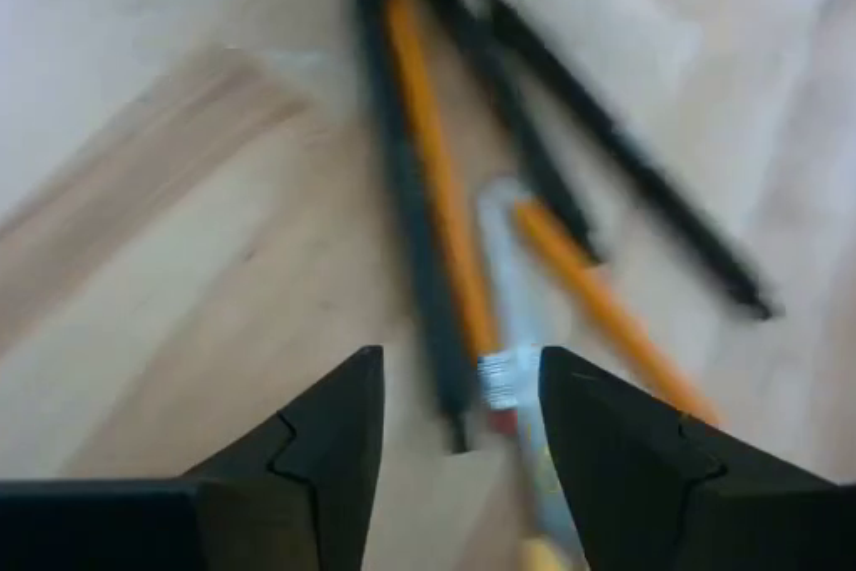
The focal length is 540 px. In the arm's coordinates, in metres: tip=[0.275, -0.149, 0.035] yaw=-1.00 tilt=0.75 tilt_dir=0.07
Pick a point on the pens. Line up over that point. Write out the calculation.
Pens: at (407, 220)
Going straight down, the gripper lands at: (396, 384)
Error right in the picture: about 0.003 m
Error up in the picture: about 0.046 m
Picture right, in the arm's axes = (cos(yaw), sin(yaw)) = (cos(-1.00), sin(-1.00)) = (0.540, -0.841)
Picture up, in the arm's axes = (-sin(yaw), cos(yaw)) = (0.841, 0.540)
Move = error right * picture right + error up * picture up = 0.003 * (0.540, -0.841) + 0.046 * (0.841, 0.540) = (0.040, 0.022) m
Goal = tip + move = (0.275, -0.149) + (0.040, 0.022) = (0.315, -0.127) m
Length of the move = sqrt(0.040^2 + 0.022^2) = 0.046 m
Already lined up (within 0.02 m)? 0.046 >= 0.02, so no
